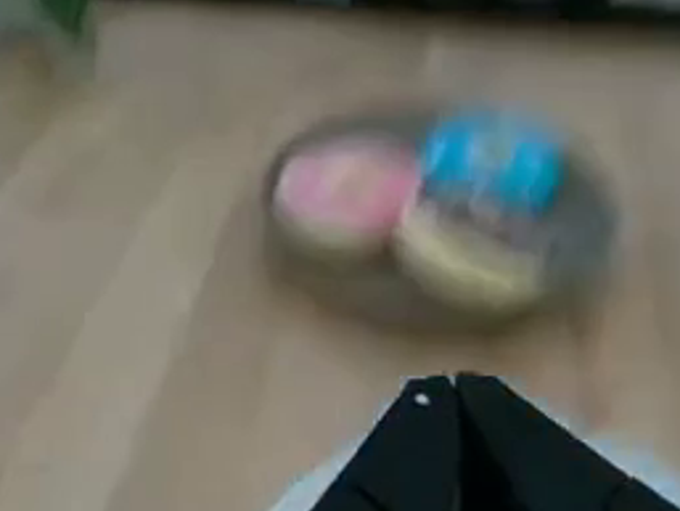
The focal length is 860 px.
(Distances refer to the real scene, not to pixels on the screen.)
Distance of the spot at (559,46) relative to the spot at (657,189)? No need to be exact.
Between the spot at (657,189) and the spot at (559,46), the distance is 21 centimeters.
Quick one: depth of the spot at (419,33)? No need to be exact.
The camera is separated from the spot at (419,33) by 70 centimeters.
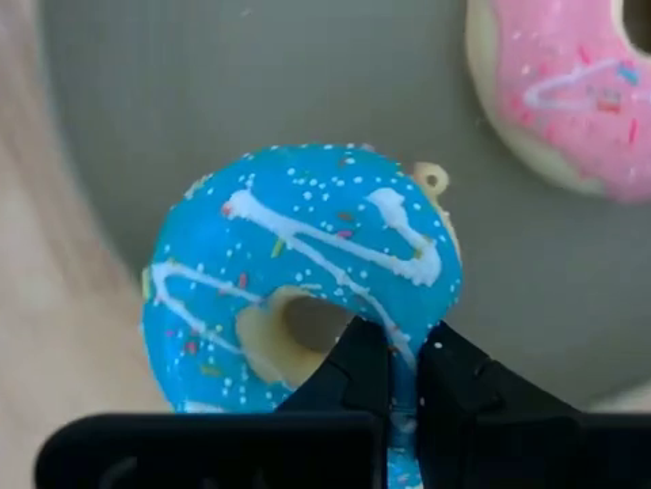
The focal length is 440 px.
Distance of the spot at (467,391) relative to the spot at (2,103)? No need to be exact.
Between the spot at (2,103) and the spot at (467,391), the distance is 15 centimeters.
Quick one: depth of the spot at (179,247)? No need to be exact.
The camera is separated from the spot at (179,247) by 9 centimeters.
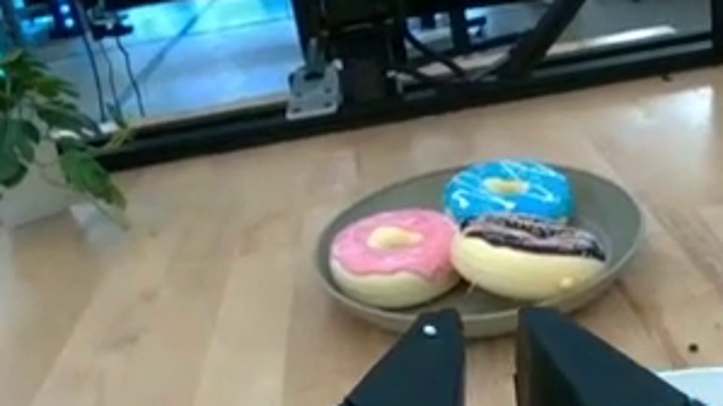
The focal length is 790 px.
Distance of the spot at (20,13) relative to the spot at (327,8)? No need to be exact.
Between the spot at (327,8) and the spot at (20,13), the distance is 480 centimeters.
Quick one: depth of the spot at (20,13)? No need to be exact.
The camera is separated from the spot at (20,13) by 492 centimeters.
